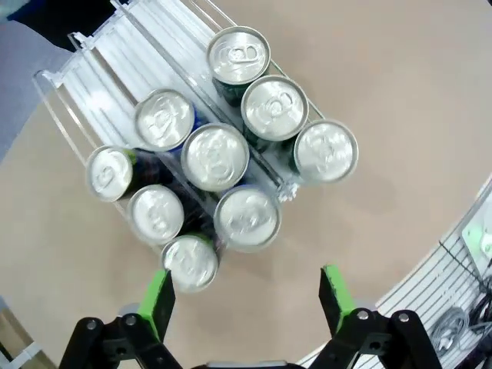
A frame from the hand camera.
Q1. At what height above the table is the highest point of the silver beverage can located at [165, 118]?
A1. It reaches 0.139 meters.

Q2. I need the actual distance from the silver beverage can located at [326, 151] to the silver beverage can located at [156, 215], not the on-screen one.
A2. approx 0.153 meters

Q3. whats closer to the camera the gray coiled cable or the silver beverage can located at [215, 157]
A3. The silver beverage can is the nearer one.

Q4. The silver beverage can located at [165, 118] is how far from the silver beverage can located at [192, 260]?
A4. They're about 0.124 meters apart.

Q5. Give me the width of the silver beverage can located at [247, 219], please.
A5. Looks like 0.051 meters.

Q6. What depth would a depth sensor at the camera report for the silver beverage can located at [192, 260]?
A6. 0.236 meters or so.

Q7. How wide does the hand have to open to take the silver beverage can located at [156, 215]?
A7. 0.052 meters wide.

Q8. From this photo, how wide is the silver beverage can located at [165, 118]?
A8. Best guess: 0.049 meters.

